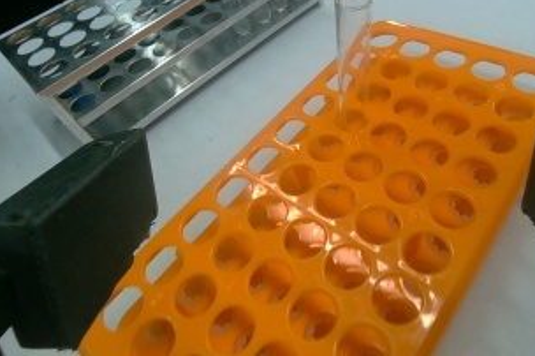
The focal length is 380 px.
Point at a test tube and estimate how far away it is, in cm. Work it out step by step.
Location: (354, 0)
Endpoints: (338, 54), (368, 54)
Apparent span = 368 − 338 = 30 px
Actual span ≈ 1.3 cm
Distance from the camera = focal length × actual span ÷ apparent span = 380 × 1.3 ÷ 30 = 16.5 cm
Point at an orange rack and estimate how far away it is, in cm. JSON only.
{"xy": [315, 259], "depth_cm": 15.6}
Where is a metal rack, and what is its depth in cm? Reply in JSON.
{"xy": [87, 71], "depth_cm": 24.4}
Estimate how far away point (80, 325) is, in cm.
6.5
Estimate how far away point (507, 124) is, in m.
0.182
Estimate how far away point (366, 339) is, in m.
0.135
